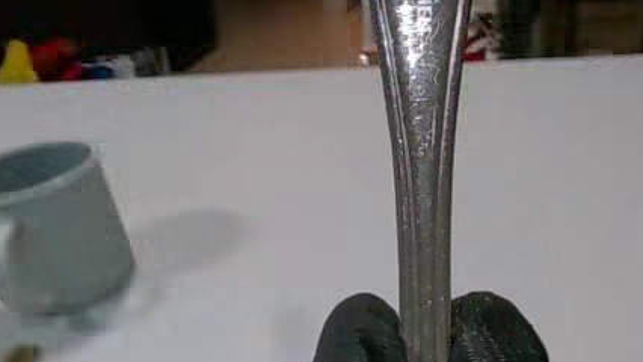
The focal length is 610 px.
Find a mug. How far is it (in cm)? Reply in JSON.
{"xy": [36, 207], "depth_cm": 30.9}
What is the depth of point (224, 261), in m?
0.387
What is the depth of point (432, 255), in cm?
9.4
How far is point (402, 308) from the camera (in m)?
0.092
